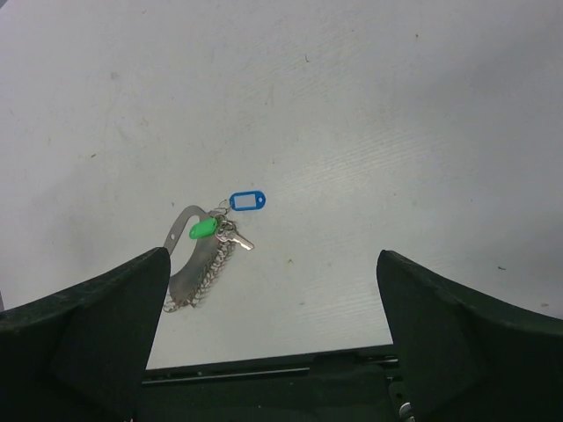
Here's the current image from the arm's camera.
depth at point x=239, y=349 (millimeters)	439
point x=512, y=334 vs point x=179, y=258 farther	point x=179, y=258
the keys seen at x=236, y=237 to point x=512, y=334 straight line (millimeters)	377
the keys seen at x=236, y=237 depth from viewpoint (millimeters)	427
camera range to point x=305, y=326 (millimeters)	393
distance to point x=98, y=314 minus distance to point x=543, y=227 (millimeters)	-196
